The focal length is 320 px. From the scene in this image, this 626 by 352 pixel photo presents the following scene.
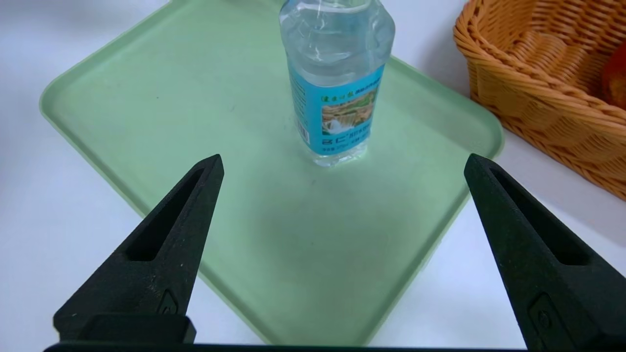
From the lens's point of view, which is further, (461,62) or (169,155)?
(461,62)

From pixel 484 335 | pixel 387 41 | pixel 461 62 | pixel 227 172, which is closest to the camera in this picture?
pixel 387 41

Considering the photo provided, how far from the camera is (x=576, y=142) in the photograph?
9.59 inches

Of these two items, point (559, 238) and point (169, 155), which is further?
point (169, 155)

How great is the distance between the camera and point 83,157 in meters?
0.285

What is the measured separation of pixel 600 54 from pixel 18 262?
0.556 m

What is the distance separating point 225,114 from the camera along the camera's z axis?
1.007ft

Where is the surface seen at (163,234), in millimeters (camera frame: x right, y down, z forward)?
(-41, 15, 86)

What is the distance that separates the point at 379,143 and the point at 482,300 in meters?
0.149

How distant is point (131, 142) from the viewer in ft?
0.974

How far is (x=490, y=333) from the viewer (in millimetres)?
222

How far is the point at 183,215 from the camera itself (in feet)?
0.283

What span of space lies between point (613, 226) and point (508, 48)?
186 mm

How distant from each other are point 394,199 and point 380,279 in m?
0.066

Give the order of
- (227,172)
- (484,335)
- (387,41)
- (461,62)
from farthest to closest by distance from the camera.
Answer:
(461,62)
(227,172)
(484,335)
(387,41)

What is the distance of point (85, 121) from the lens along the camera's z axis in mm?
308

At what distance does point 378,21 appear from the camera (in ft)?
0.556

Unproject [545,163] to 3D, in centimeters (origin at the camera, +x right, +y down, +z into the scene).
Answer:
(20.3, -1.3, 27.8)

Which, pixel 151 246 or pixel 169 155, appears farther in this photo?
pixel 169 155

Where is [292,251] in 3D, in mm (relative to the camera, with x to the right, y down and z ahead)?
(-18, 57, 249)

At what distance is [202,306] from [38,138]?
237 mm

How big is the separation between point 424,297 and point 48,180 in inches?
13.25

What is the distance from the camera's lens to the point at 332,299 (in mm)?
233
